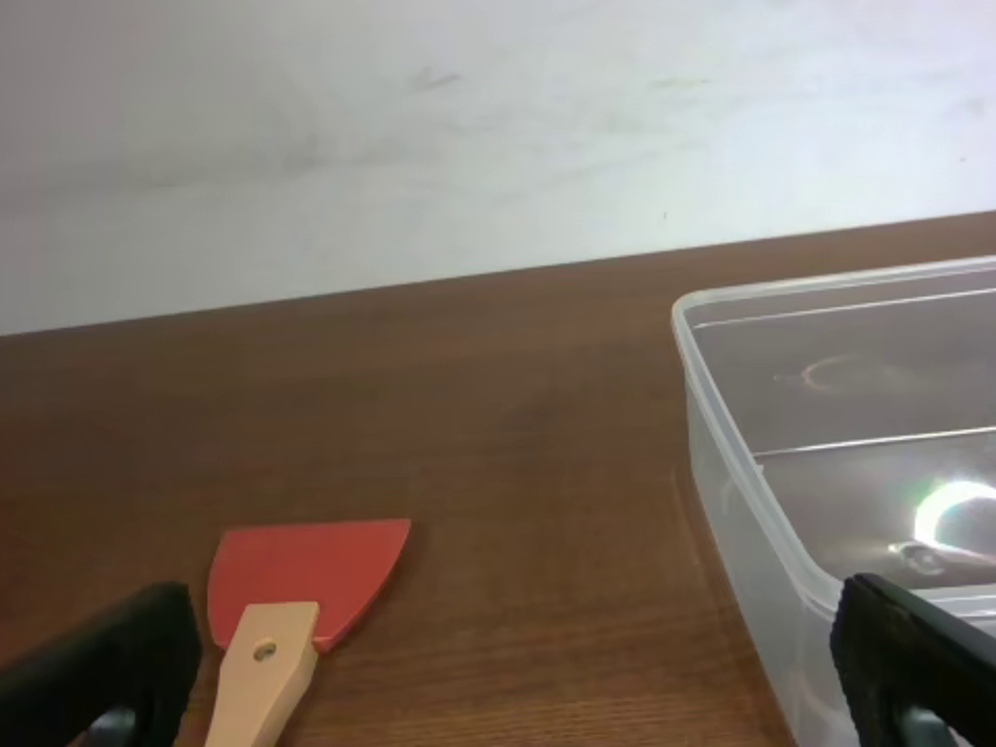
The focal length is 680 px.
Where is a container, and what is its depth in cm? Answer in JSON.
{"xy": [936, 403], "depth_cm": 35.1}
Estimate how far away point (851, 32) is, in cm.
53.2
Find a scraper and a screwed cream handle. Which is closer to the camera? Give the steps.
Scraper: at (299, 573), depth ≈ 31.2 cm
Screwed cream handle: at (272, 656), depth ≈ 27.3 cm
Comparison: 27.3 < 31.2
Closer to the camera: screwed cream handle
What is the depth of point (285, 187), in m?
0.574
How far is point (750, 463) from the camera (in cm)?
21.9
